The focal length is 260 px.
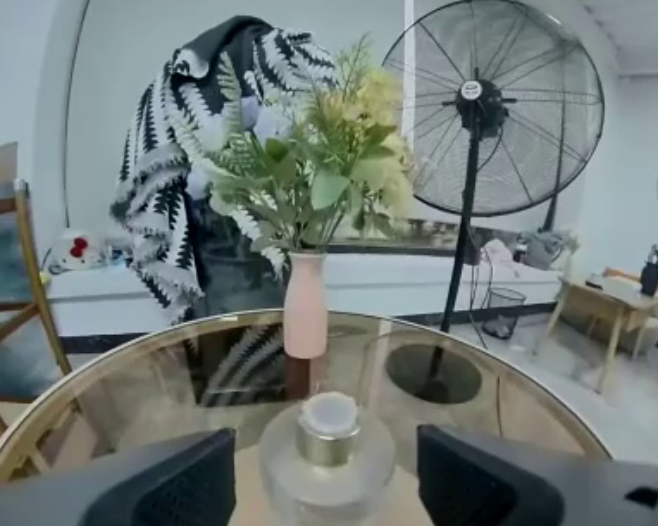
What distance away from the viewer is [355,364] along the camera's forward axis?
316 millimetres

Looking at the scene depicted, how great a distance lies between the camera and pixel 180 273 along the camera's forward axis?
549 mm

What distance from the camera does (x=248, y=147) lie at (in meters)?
0.229

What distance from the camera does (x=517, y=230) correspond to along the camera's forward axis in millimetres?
1869

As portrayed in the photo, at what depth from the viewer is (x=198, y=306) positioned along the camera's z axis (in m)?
0.611

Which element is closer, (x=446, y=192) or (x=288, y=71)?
(x=288, y=71)

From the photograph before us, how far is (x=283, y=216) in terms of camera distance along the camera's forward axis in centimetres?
27.1

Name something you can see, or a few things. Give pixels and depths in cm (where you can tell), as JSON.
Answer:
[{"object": "container", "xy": [326, 459]}, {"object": "large standing fan", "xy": [483, 106], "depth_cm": 70.2}]

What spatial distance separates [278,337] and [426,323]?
1.273 meters

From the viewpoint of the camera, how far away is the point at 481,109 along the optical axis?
71.4 cm

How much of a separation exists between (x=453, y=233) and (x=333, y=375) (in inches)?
70.60

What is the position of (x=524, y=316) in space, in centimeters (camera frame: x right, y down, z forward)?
(150.0, 36.0, 169.6)

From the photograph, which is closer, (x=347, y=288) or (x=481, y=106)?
(x=481, y=106)

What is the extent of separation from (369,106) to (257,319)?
1.138 feet

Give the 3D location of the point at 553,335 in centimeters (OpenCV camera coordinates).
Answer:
(156.7, 44.3, 143.3)

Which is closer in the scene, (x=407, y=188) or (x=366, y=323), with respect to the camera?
(x=407, y=188)

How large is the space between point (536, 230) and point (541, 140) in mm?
1762

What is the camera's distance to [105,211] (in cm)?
98.4
